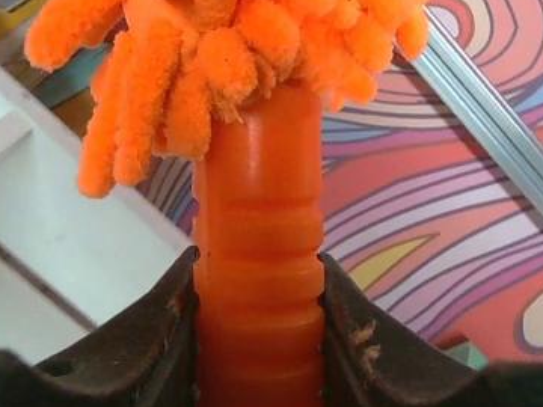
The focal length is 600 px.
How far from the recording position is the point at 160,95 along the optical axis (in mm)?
94

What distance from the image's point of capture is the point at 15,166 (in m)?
0.27

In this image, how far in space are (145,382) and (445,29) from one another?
420 millimetres

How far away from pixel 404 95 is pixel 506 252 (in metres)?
0.18

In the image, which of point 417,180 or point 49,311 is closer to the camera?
point 49,311

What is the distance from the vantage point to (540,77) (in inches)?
18.28

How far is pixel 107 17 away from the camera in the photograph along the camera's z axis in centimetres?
10.3

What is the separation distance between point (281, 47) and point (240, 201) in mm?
27

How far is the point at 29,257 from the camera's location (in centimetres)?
30.4

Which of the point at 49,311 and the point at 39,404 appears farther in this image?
the point at 49,311

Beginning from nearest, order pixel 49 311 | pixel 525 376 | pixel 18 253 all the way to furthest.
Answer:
pixel 525 376, pixel 18 253, pixel 49 311

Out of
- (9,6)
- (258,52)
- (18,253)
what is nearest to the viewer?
(258,52)

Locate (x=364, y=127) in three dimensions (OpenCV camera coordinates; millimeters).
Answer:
(83, -69, 537)

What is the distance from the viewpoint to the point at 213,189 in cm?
10.5

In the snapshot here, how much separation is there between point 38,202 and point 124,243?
0.149 ft

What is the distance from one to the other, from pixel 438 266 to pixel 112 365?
0.55 m

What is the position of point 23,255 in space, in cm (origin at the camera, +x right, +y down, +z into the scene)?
(-12.7, 2.6, 30.5)

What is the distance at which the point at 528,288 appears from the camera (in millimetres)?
565

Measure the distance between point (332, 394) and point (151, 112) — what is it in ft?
0.17

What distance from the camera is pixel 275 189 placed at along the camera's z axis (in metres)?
0.10

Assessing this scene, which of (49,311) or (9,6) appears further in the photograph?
(9,6)

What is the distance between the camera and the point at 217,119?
0.10 meters

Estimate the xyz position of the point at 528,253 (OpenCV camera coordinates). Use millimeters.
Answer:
(236, 46, 547)
